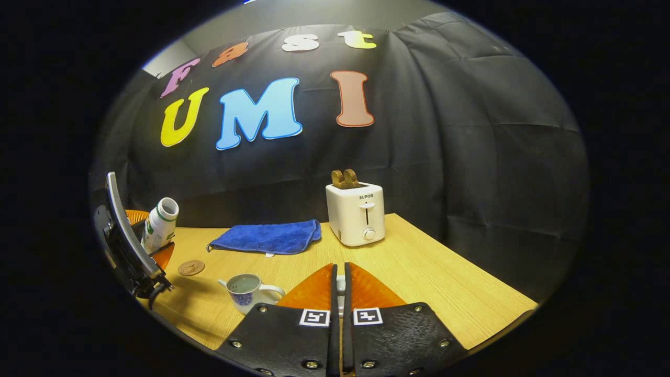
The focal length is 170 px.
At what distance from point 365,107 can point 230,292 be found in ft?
2.587

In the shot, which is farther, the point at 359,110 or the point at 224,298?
the point at 359,110

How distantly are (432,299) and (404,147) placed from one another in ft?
2.084

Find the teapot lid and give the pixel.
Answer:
(341,285)

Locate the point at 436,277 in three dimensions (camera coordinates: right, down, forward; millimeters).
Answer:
(183, 173, 227)

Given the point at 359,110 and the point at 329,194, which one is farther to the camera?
the point at 359,110

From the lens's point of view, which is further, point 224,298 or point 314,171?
point 314,171

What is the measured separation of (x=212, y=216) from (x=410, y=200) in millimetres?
880

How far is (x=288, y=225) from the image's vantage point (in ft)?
1.838

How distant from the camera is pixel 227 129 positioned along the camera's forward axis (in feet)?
1.800

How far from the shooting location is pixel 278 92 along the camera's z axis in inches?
21.78

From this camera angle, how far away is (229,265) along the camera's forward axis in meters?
0.330

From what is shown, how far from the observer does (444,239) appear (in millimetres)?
521

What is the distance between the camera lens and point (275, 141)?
590 mm

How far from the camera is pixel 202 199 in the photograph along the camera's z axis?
584 millimetres

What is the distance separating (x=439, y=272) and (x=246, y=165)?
715 millimetres

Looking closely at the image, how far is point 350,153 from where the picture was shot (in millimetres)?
649

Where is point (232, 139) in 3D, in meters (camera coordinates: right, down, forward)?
(-0.424, -0.250, 0.560)
